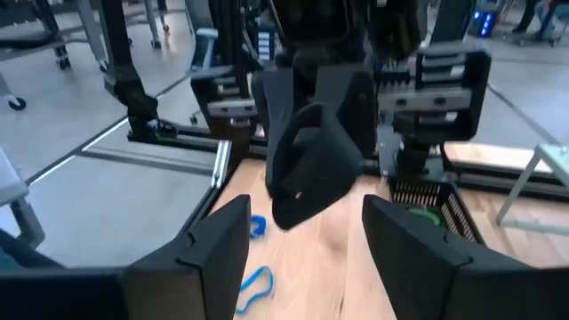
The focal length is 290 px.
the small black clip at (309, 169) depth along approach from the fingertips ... 2 cm
